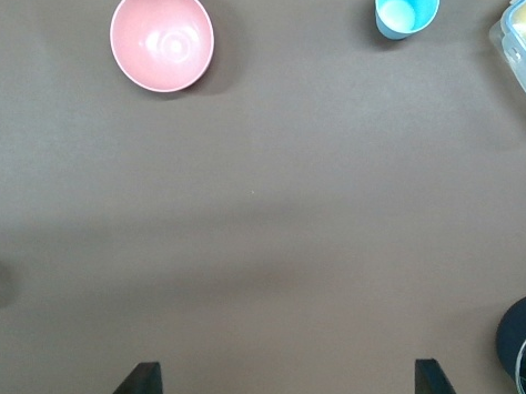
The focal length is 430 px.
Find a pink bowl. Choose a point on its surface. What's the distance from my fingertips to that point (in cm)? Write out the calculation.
Where the fingertips would meet: pixel (290, 365), depth ≈ 16.4 cm
Pink bowl: pixel (162, 40), depth ≈ 58.5 cm
Ahead = object depth - fingertip depth = 58.5 - 16.4 = 42.1 cm
Right of the fingertips ≈ -20.3 cm
Down from the fingertips ≈ -29.1 cm
Distance = √(ahead² + right² + down²) = √(42.1² + (-20.3)² + (-29.1)²) = 55.1 cm
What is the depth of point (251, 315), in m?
0.664
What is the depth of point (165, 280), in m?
0.657
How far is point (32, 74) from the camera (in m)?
0.608
